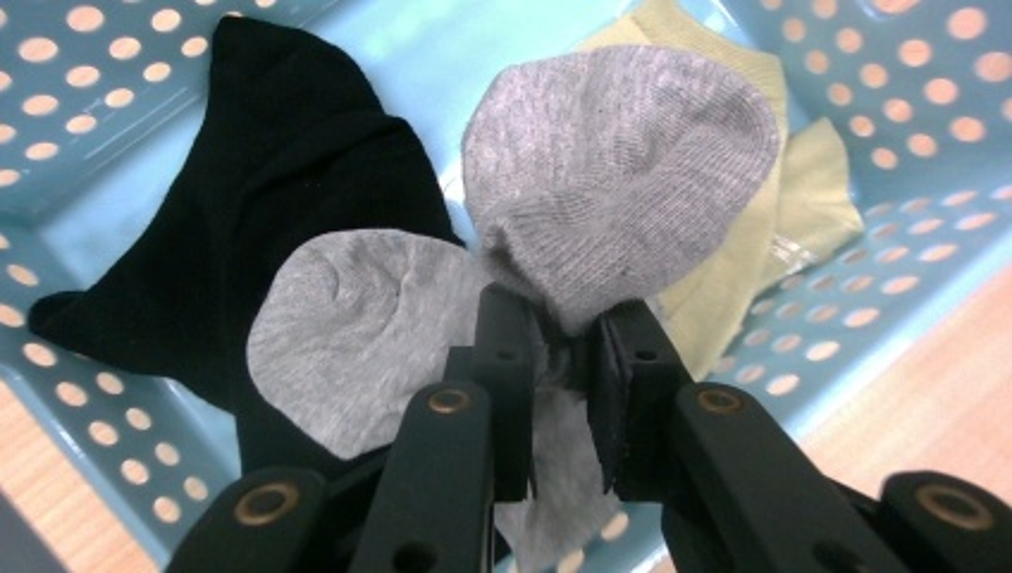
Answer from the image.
Determine the physical width of the grey cloth at pixel <619, 137>. Answer in cm. Answer in JSON.
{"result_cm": 5.9}
Measure the grey cloth at pixel <619, 137> to the black cloth at pixel <306, 165>, straight line. Answer in cm. Answer in JSON.
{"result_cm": 11.5}
Is the grey cloth at pixel <619, 137> nearer the camera than the black cloth at pixel <306, 165>, or is it the reverse? Answer in JSON.
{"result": "grey cloth"}
